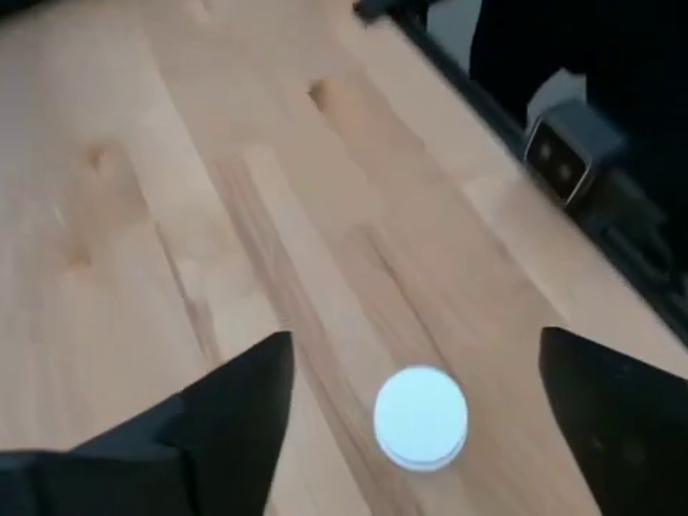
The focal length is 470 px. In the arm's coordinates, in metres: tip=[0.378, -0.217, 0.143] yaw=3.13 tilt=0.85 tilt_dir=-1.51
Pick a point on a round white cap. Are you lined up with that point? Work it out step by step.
Round white cap: at (422, 409)
Spot straight below the gripper: (413, 409)
Gap right in the picture: about 0.004 m
Gap up in the picture: about 0.001 m
Picture right, in the arm's axes = (cos(yaw), sin(yaw)) = (cos(3.13), sin(3.13)) = (-1.000, 0.012)
Picture up, in the arm's axes = (-sin(yaw), cos(yaw)) = (-0.012, -1.000)
Move = gap right * picture right + gap up * picture up = 0.004 * (-1.000, 0.012) + 0.001 * (-0.012, -1.000) = (-0.004, -0.001) m
New position = tip + move = (0.378, -0.217) + (-0.004, -0.001) = (0.374, -0.218) m
Distance to move = sqrt((-0.004)^2 + (-0.001)^2) = 0.004 m
Lined up (within 0.02 m)? 0.004 < 0.02, so yes
